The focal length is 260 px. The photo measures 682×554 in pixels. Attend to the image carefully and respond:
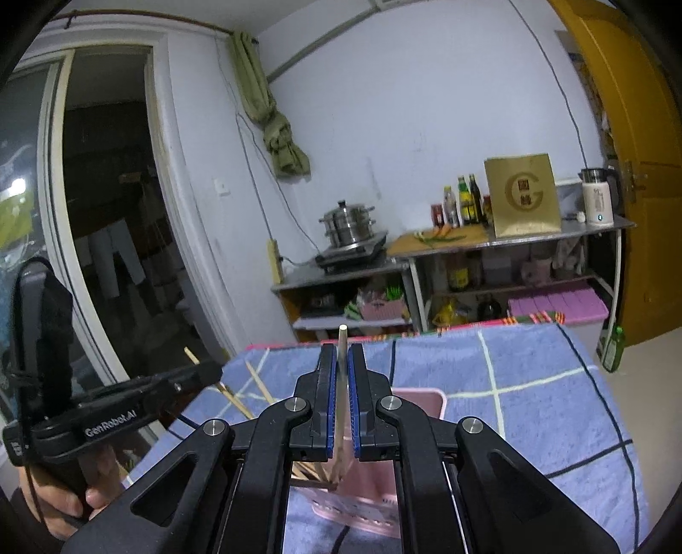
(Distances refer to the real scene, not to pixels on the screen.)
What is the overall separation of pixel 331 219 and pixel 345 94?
820 millimetres

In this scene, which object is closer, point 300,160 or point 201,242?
point 201,242

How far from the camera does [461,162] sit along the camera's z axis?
118.3 centimetres

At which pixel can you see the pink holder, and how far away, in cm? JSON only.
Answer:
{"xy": [426, 401], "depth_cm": 19.9}

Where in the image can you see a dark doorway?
[107,213]

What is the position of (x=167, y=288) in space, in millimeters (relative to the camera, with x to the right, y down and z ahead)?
(-2230, 28, 2881)

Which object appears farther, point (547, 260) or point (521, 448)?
point (547, 260)

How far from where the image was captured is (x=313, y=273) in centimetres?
136.9

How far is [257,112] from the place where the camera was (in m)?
1.263

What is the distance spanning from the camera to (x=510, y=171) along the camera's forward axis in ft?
2.461

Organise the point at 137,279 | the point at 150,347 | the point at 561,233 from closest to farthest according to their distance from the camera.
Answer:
the point at 561,233 < the point at 137,279 < the point at 150,347

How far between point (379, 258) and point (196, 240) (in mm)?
860

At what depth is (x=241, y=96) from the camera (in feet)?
3.963

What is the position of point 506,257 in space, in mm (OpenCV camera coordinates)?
(858, -149, 1146)

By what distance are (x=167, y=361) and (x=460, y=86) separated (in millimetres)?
3562

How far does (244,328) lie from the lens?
4.007 feet

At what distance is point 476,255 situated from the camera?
4.018 feet

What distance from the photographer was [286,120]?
1408 millimetres

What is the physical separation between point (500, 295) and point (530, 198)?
0.659m
